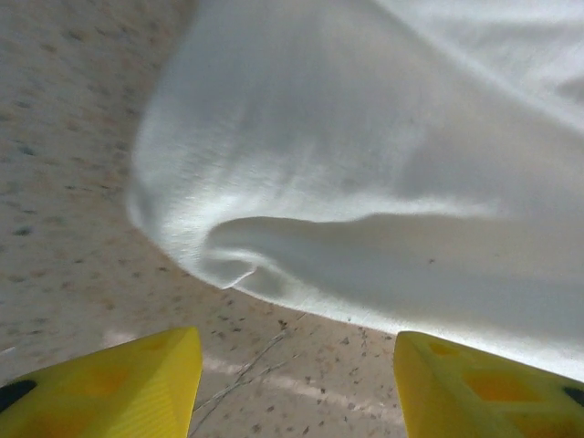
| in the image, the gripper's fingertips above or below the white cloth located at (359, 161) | below |
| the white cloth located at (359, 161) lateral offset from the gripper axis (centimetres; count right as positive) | 2.0 |
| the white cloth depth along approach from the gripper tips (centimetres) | 4.5 |
